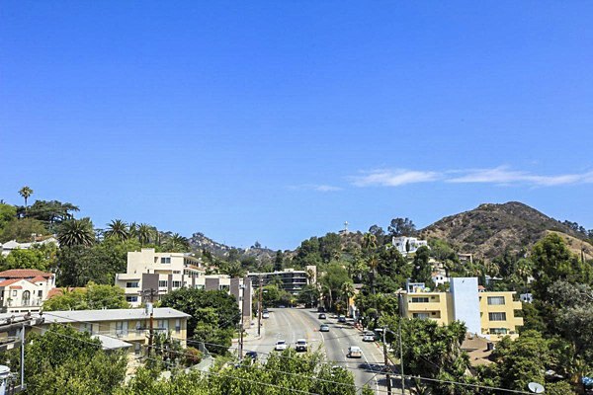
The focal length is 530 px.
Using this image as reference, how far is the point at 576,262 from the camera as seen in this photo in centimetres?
7481

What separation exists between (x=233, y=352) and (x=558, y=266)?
45.7 m

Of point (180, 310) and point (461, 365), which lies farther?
point (180, 310)

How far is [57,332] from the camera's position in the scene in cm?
4128

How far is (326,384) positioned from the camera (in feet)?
102

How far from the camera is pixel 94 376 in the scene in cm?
3503

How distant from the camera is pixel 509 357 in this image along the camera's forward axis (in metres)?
43.2

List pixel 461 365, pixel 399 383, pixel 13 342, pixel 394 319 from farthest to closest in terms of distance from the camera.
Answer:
pixel 394 319 > pixel 399 383 > pixel 461 365 > pixel 13 342

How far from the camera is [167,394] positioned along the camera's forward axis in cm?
2866

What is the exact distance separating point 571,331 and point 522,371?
12621 mm

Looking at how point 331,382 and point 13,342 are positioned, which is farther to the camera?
point 13,342

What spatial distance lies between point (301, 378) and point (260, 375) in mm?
2448

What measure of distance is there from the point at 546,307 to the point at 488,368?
1357 inches

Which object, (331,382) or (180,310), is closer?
(331,382)

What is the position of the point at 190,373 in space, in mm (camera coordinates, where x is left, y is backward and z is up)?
(6172, -30906, -10249)

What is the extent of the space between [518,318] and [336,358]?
31.3 metres

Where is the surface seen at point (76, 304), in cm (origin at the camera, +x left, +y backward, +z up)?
(3201, -7744, -1561)

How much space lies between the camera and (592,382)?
47.2 metres

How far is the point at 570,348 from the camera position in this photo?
167ft

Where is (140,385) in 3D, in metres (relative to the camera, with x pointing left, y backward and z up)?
(8.73, -29.83, -10.56)

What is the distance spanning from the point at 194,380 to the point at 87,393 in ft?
21.2

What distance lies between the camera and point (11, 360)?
1479 inches

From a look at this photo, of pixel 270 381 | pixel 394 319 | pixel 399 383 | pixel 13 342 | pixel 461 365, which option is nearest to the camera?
pixel 270 381
